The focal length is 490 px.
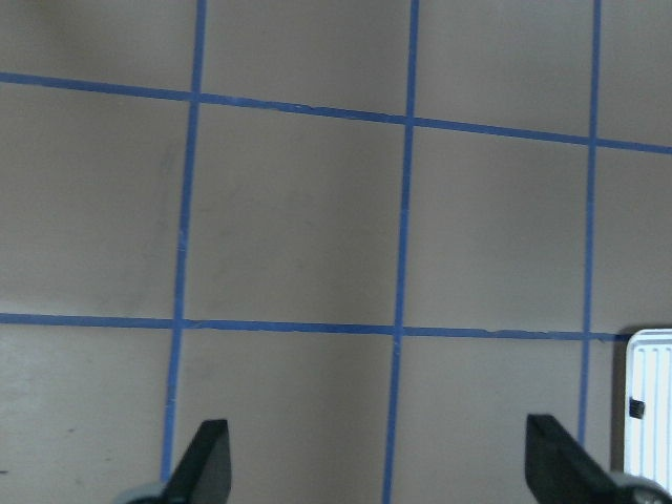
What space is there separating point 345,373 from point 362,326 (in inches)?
2.16

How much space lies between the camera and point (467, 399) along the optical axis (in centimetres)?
56.4

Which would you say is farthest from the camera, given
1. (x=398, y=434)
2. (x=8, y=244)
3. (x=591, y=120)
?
(x=591, y=120)

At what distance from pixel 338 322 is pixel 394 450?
158 millimetres

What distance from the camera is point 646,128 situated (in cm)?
61.4

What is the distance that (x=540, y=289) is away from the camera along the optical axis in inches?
22.97

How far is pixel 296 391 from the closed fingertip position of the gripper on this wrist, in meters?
0.385

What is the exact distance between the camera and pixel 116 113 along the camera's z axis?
50.2cm

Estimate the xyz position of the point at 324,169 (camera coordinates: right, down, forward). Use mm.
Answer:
(-15, -91, 540)

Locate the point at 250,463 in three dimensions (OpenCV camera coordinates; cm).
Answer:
(-9.3, 22.5, 51.9)

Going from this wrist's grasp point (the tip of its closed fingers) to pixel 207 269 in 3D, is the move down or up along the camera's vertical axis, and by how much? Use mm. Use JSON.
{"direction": "up", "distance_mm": 39}

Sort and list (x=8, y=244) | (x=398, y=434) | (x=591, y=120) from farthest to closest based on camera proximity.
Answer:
(x=591, y=120), (x=398, y=434), (x=8, y=244)

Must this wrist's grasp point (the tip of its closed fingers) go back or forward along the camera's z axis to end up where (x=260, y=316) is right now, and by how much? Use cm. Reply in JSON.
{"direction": "forward", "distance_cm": 36.4}

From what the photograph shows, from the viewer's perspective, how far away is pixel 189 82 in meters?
0.515

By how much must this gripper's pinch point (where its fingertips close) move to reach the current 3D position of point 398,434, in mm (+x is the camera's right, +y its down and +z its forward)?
(56, 147, 389)

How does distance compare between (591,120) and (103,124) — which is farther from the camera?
(591,120)

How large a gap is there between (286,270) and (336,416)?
17.0 cm

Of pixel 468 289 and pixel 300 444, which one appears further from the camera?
pixel 468 289

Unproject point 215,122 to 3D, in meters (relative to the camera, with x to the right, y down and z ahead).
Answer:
(-0.130, -0.138, 0.520)

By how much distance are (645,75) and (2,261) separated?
0.769 m

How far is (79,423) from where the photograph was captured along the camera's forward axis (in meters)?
0.490

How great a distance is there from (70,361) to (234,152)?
0.885ft

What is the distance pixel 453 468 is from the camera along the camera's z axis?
1.835 feet

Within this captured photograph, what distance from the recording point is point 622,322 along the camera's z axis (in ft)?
1.977

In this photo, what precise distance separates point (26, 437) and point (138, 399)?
4.34 inches

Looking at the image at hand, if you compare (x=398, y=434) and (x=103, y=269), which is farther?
(x=398, y=434)

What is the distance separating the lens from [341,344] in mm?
539
